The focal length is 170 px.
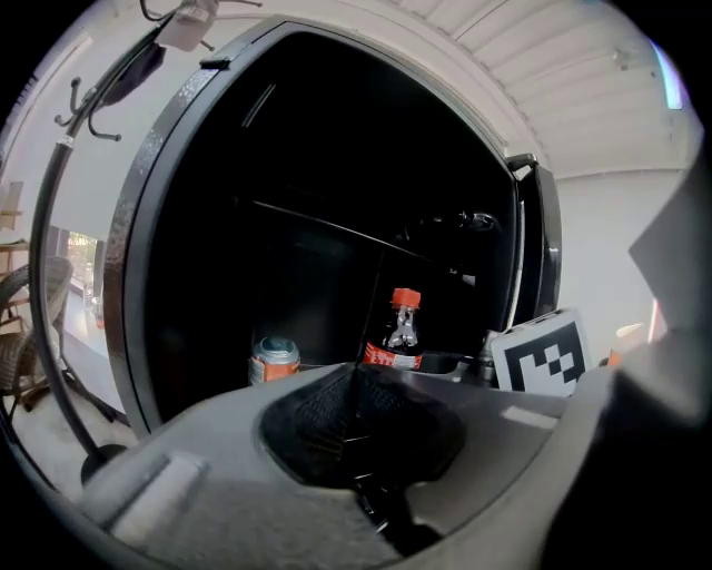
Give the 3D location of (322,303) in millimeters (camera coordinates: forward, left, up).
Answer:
(403, 82, -52)

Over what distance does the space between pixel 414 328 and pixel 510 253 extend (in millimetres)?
174

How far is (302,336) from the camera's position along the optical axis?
15.44 inches

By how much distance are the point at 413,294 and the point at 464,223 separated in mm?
144

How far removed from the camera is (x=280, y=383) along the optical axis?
0.075 meters

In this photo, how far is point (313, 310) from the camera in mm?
396

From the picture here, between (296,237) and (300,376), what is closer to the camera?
(300,376)

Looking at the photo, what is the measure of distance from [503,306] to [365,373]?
8.31 inches

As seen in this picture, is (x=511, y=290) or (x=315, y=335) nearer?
(x=511, y=290)

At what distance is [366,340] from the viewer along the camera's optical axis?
0.450m

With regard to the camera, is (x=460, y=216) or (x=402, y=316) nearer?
(x=402, y=316)

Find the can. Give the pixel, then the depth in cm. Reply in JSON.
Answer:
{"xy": [274, 362], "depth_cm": 17.3}

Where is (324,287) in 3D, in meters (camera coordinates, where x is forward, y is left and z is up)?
(0.402, 0.076, -0.014)

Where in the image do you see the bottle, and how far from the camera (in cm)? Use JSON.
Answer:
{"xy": [399, 333], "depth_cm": 15.6}

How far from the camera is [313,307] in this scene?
15.57 inches

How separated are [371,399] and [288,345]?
14.8cm

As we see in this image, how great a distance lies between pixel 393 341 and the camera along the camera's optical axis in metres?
0.153

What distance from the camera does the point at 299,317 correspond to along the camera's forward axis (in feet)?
1.264

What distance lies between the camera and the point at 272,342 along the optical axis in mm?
197

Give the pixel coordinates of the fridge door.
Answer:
[537,257]
